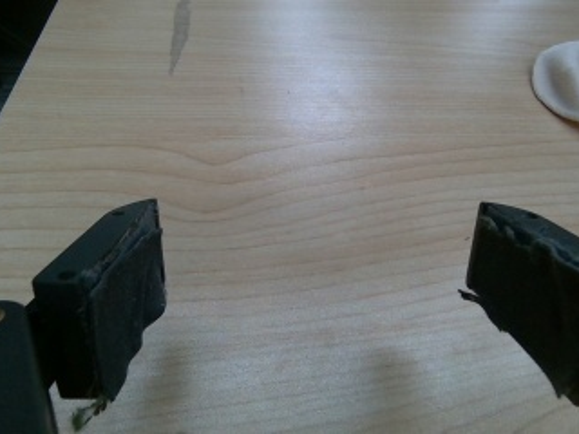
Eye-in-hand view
Please report the distance between the lens and the spot at pixel (142, 266). Give it in inches. Use a full sentence.
=> Measured from the camera, the spot at pixel (142, 266) is 3.2 in away.
Please report the distance between the lens and the spot at pixel (15, 255). Give it in inches. Use a full sentence.
=> Measured from the camera, the spot at pixel (15, 255) is 4.9 in away.
Please report the distance between the lens and the spot at pixel (252, 266). Give it in inches. Use a full sentence.
=> Measured from the camera, the spot at pixel (252, 266) is 5.2 in away.
Please report the distance between the lens and the spot at pixel (511, 201). Give it in inches. Use a full sentence.
=> Measured from the camera, the spot at pixel (511, 201) is 6.4 in away.
Please report the distance between the lens and the spot at pixel (279, 58). Give it in inches. Use a full sentence.
=> Measured from the camera, the spot at pixel (279, 58) is 8.4 in away.
Please report the distance between the lens and the spot at pixel (196, 337). Give it in inches. Use a full sentence.
=> Measured from the camera, the spot at pixel (196, 337) is 4.5 in away.
How much is the distance from the spot at pixel (511, 201) to the spot at pixel (252, 266), in inches? Use a full sentence.
=> The distance of the spot at pixel (511, 201) from the spot at pixel (252, 266) is about 4.4 in.
Camera distance of the spot at pixel (76, 364), in inches? Use a full sentence.
=> By my estimate, the spot at pixel (76, 364) is 2.5 in from the camera.
